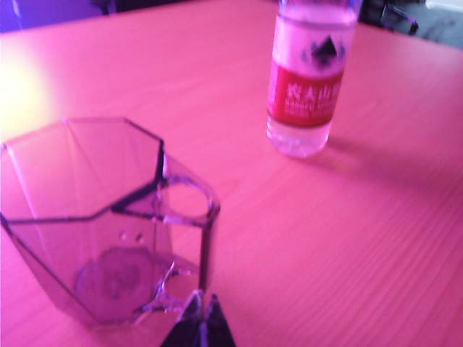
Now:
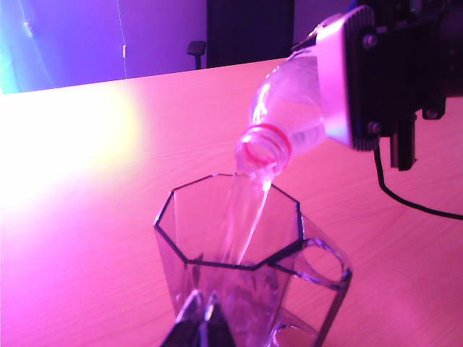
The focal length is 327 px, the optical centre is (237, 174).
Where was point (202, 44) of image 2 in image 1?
out of view
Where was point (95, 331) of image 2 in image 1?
out of view
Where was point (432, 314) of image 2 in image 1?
[328, 236]
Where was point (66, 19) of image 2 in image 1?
out of view
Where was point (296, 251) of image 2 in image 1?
[152, 193]
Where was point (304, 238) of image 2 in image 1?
[164, 177]
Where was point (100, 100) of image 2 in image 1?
out of view
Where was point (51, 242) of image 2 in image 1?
out of view
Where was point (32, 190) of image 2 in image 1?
out of view
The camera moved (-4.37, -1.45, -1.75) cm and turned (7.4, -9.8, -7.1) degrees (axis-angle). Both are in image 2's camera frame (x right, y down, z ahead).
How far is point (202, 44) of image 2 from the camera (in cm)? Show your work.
Same point in image 1: out of view, so can't triangulate
Depth by eye: about 159.4 cm
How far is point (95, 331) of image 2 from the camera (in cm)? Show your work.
Same point in image 1: out of view, so can't triangulate
Depth by eye: about 23.0 cm
